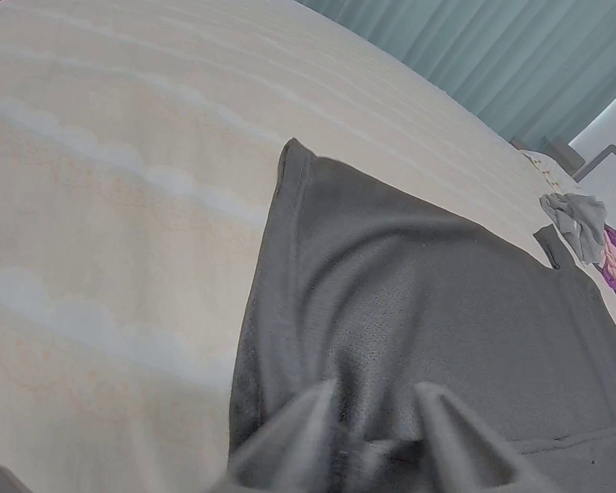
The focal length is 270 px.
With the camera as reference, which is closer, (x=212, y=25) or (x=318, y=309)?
(x=318, y=309)

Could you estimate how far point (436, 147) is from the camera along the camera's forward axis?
1.162 feet

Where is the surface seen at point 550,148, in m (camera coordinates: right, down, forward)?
(1.578, -0.691, 1.316)

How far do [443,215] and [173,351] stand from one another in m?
0.203

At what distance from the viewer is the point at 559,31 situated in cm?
85.1

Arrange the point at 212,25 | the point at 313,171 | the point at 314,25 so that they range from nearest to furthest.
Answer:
the point at 313,171, the point at 212,25, the point at 314,25

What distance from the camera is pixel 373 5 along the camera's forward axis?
3.559 ft

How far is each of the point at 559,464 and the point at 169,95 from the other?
343 millimetres

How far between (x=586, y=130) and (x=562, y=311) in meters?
2.056

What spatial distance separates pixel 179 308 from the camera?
0.100 meters

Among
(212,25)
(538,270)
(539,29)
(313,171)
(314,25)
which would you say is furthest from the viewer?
(539,29)

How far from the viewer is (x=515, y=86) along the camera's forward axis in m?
1.170

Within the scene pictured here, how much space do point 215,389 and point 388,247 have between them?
0.373 ft

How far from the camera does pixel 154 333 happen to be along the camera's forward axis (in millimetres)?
91

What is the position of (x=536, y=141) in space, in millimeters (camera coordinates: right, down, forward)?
(1518, -753, 1392)

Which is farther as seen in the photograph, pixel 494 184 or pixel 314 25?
pixel 314 25

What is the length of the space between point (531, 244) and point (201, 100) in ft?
1.373

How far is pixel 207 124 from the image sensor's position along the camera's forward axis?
0.171m

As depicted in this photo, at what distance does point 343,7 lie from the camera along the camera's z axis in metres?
1.123

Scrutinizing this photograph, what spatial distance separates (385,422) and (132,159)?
0.551ft

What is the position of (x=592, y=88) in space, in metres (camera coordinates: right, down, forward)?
(1.738, -1.069, 0.992)

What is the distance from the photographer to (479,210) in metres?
0.279

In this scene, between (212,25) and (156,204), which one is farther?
(212,25)
